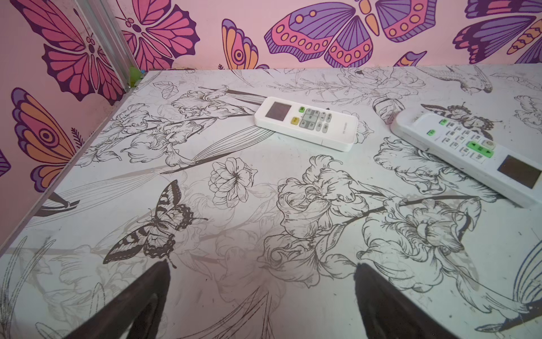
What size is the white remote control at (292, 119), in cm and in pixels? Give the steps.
Physical size ≈ 13.1 cm
Edge pixels: (256, 110), (355, 135)
Size in the image = sqrt((355 - 256)^2 + (135 - 110)^2) = 102 px
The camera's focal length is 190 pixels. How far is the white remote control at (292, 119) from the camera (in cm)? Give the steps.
Distance = focal length * physical size / size in the image = 190 * 13.1 / 102 = 24.4 cm
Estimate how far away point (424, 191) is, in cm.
20.1
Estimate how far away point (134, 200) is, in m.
0.204
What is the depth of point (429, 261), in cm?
15.9
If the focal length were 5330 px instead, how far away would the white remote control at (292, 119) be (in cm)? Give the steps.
Distance = focal length * physical size / size in the image = 5330 * 13.1 / 102 = 684.5 cm
